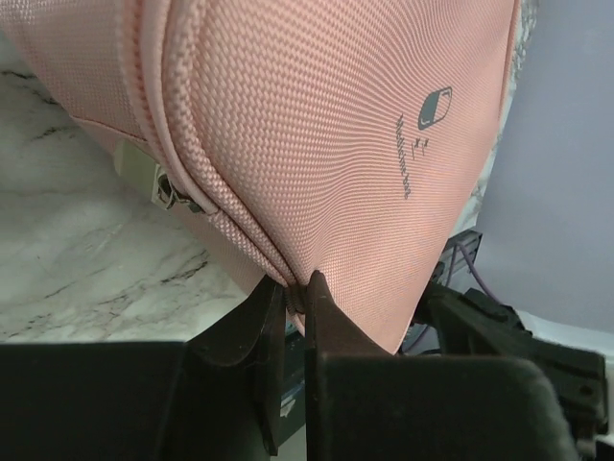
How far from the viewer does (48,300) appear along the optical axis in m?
0.16

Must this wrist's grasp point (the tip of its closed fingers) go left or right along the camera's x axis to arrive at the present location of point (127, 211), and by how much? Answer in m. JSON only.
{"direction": "left", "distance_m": 0.080}

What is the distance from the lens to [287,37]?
0.294 ft

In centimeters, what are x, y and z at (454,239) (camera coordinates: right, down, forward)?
(25.6, 0.8, 66.3)

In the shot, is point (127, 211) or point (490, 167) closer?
point (127, 211)

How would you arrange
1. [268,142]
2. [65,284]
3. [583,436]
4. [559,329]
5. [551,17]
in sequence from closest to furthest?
[268,142]
[65,284]
[583,436]
[559,329]
[551,17]

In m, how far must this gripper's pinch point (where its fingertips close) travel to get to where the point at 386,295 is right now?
0.07

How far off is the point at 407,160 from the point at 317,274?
7.2cm

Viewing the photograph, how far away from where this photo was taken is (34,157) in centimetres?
14.1

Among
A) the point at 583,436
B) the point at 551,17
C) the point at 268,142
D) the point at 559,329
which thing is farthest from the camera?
the point at 551,17

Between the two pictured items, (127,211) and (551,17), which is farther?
(551,17)

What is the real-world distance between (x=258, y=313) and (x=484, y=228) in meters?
0.77

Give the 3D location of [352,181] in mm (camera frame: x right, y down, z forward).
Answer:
(16, -20, 139)

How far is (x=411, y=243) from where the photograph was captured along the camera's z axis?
203mm

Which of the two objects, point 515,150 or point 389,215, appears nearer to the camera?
point 389,215

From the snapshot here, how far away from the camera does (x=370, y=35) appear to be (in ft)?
0.39

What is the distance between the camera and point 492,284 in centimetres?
78.0

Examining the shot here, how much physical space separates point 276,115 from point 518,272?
0.78 m

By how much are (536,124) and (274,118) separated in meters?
0.74

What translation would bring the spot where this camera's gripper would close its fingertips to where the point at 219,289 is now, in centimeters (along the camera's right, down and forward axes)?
(-5.2, 1.6, 9.2)

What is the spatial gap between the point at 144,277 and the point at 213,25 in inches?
5.93

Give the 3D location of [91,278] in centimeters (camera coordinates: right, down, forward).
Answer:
(-10.1, 2.0, 17.3)

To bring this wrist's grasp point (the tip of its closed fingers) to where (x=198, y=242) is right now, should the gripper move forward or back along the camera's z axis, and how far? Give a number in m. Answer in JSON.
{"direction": "forward", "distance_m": 0.067}

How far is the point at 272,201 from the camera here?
10.4 cm

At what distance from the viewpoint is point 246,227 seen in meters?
0.10

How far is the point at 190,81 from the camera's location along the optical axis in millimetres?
78
